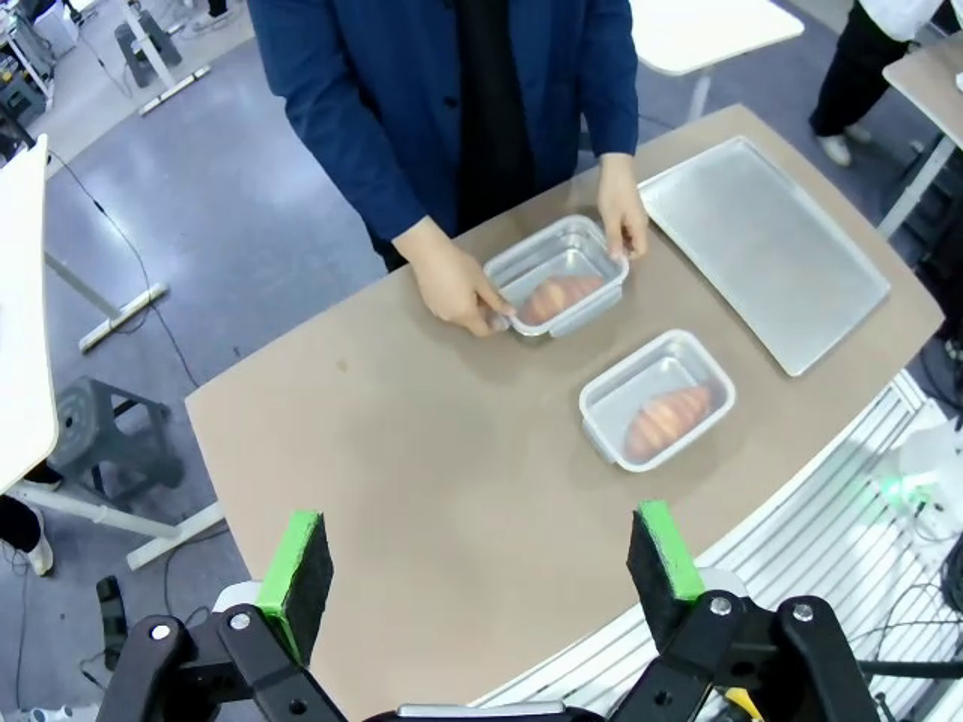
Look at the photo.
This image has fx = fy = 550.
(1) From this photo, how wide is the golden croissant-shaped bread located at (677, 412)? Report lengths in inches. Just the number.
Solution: 2.4
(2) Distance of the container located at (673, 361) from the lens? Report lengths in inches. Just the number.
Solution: 29.2
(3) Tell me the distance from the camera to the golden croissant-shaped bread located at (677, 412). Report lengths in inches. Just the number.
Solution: 26.5
